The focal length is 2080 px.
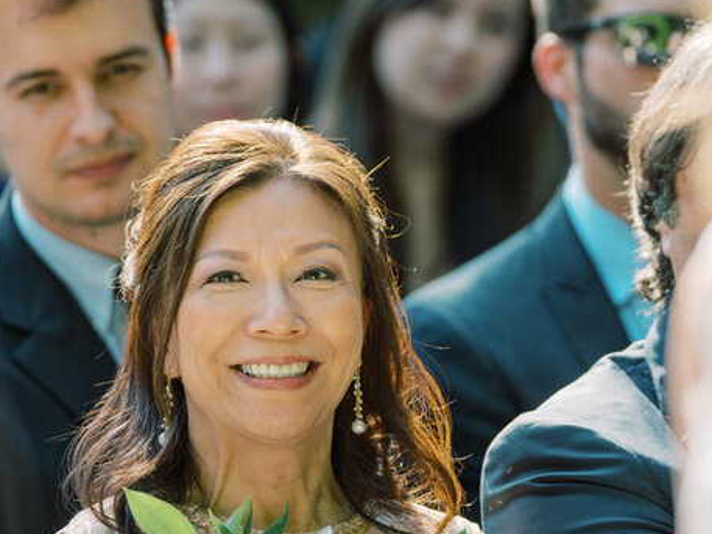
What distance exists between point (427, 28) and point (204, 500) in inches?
98.5

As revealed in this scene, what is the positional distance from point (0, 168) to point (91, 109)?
2887 millimetres

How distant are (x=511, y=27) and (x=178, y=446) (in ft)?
8.59

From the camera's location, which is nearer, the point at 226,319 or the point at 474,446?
the point at 226,319

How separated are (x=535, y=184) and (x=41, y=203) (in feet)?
6.82

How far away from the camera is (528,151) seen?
6242mm

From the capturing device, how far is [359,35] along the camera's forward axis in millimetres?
6120

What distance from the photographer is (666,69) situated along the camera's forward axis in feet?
13.5

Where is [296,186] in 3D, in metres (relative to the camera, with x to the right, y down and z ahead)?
(-0.11, -0.16, 3.99)

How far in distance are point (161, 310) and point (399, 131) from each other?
2.25 m

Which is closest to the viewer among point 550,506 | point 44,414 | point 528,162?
point 550,506

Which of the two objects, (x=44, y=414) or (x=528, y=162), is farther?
(x=528, y=162)

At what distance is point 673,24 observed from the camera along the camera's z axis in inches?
201

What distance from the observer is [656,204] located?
4.02m

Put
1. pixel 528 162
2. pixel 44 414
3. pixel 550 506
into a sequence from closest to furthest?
pixel 550 506 < pixel 44 414 < pixel 528 162

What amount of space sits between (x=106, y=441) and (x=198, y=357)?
27cm

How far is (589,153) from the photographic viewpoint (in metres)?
4.90

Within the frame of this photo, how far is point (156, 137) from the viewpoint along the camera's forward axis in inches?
191

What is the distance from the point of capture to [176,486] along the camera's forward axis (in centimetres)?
388

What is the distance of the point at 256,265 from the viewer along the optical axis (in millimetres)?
3918

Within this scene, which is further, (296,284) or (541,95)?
(541,95)

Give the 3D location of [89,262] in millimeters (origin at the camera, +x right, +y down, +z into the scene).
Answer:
(-593, -12, 4680)

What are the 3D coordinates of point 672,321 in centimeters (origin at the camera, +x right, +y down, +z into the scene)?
(55, 10, 362)
